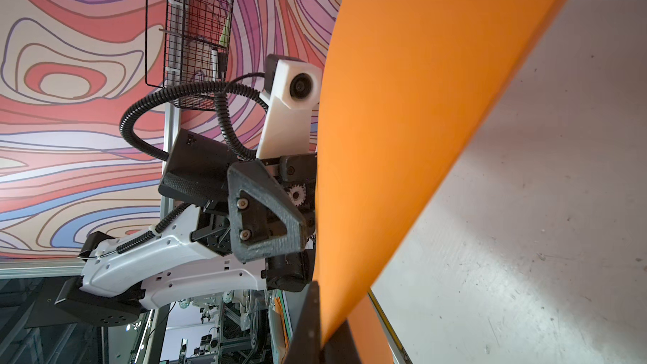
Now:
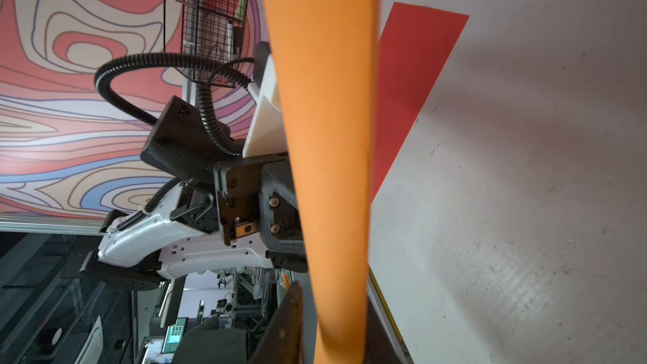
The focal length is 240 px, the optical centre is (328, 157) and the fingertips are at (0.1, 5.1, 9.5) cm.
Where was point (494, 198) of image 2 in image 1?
[475, 198]
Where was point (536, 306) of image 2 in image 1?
[521, 293]
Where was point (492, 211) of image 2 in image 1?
[474, 210]
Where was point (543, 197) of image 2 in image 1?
[516, 194]
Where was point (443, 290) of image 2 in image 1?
[437, 290]
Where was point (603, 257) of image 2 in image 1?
[571, 241]
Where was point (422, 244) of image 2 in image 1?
[412, 249]
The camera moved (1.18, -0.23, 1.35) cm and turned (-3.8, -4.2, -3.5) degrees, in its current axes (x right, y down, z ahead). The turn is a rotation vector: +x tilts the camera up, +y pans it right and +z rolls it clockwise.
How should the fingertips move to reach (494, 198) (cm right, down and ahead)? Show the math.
In image 1: (475, 198)
Lens distortion: small
Corrected for the turn = (475, 198) rotated by (3.8, 4.2, 3.5) degrees = (496, 193)
Disparity in y = 193 − 198 = -5 px, too small to triangulate
Depth ≈ 23.2 cm
Right of the camera ≈ 16.1 cm
Down from the camera ≈ 3.7 cm
From the fingertips = (right, down, depth) − fingertips = (16.1, 3.7, 23.2) − (0.1, 5.1, 9.5) = (16.0, -1.4, 13.7) cm
Would the fingertips close on that exact spot? no
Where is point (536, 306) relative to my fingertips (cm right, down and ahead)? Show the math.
In image 1: (521, 293)
Lens distortion: small, but non-square pixels can throw off triangulation
Depth ≈ 19.0 cm
Right of the camera ≈ 16.6 cm
Down from the camera ≈ 11.0 cm
From the fingertips = (right, down, depth) − fingertips = (16.6, 11.0, 19.0) − (0.1, 5.1, 9.5) = (16.5, 5.9, 9.5) cm
Would the fingertips close on that exact spot? no
